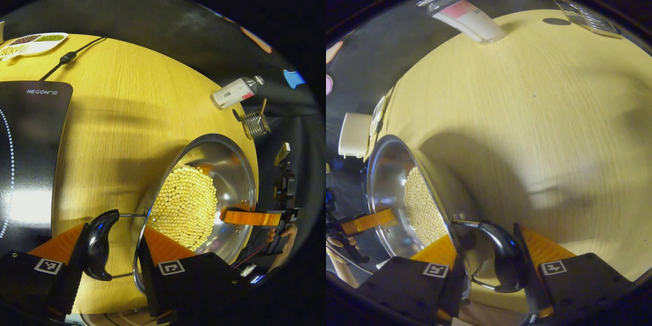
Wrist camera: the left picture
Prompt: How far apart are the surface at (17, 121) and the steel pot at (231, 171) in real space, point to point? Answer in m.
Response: around 0.320m

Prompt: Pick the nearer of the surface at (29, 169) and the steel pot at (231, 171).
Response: the surface at (29, 169)

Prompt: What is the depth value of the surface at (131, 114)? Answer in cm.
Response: around 20.0cm

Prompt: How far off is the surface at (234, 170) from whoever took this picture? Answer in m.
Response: around 0.250m

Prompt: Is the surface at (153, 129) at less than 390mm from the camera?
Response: yes

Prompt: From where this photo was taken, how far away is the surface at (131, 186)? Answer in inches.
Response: around 7.1in

